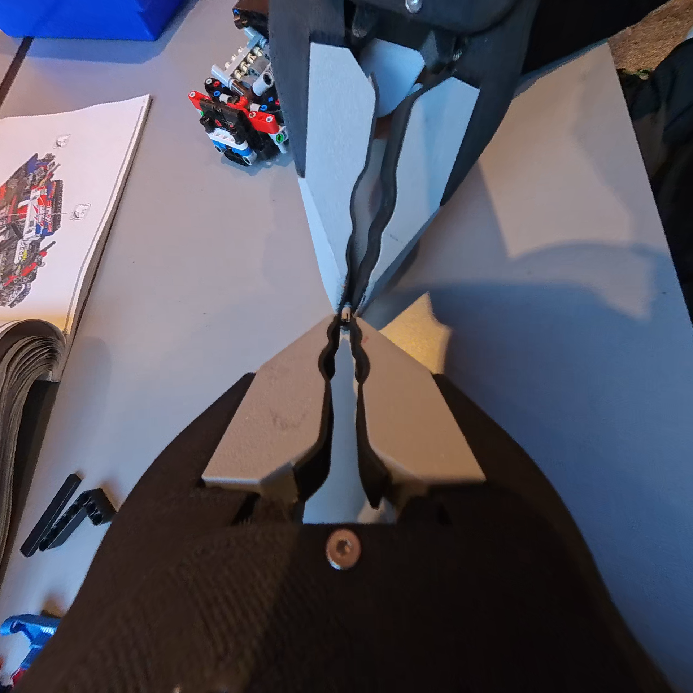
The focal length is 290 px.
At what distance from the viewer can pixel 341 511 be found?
5.78 inches

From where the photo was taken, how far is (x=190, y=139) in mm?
249

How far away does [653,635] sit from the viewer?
0.368 ft

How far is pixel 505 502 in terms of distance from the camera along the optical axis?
6.0 cm

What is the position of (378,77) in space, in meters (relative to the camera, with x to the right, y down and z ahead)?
(0.013, -0.114, 0.123)

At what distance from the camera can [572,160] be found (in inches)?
6.81

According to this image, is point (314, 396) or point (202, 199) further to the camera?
point (202, 199)

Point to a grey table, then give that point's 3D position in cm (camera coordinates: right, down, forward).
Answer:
[225,262], at (-8.6, -5.9, 20.6)

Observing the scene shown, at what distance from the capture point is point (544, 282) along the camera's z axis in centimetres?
15.7

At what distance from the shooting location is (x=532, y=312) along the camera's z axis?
154 millimetres

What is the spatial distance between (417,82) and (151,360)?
215mm

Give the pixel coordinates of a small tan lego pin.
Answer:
(347,314)

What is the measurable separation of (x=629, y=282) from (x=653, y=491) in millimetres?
98

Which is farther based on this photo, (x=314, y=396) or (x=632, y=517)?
(x=632, y=517)

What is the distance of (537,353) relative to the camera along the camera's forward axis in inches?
5.85

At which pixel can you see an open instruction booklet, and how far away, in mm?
[56,210], 254 mm

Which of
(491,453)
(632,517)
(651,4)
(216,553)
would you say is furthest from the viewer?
(651,4)

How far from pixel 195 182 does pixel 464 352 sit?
242mm

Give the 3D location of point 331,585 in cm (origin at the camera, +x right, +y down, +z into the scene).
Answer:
(-0.2, 3.8, 4.6)

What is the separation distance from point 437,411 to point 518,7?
14.0cm
